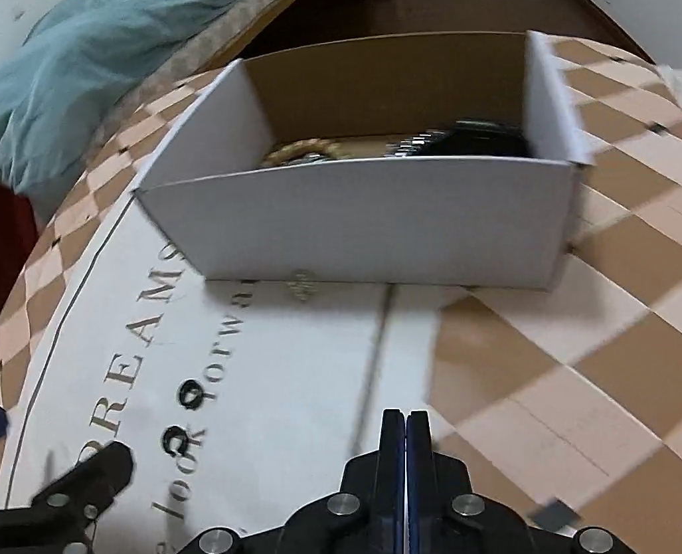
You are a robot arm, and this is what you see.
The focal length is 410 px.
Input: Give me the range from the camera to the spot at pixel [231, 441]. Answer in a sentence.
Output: The depth of the spot at pixel [231, 441] is 0.160 m.
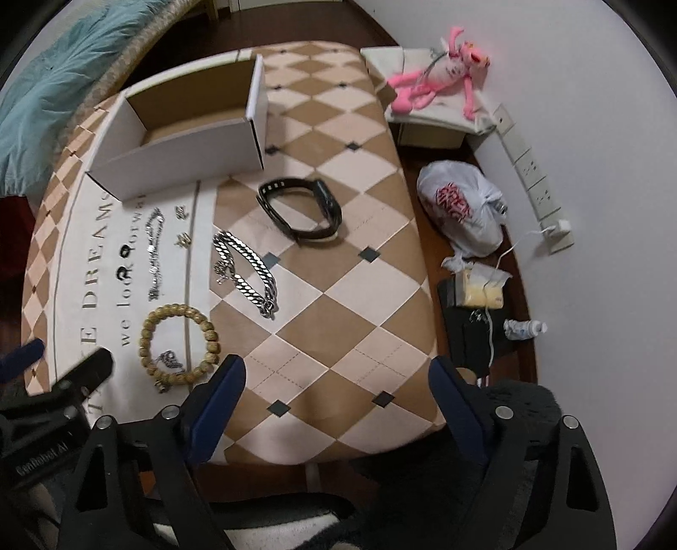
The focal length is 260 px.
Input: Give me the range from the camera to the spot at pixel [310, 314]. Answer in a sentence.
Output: The depth of the spot at pixel [310, 314] is 0.205 m.
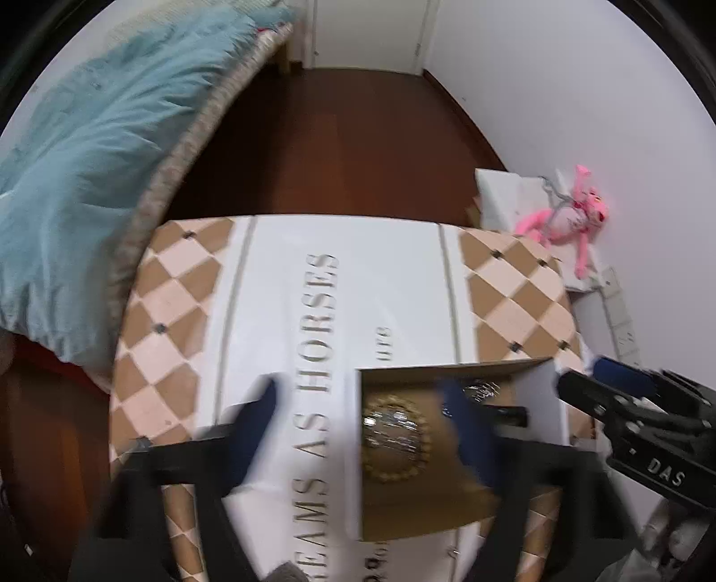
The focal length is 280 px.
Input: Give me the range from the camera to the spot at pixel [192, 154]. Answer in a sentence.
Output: The depth of the spot at pixel [192, 154] is 0.417 m.
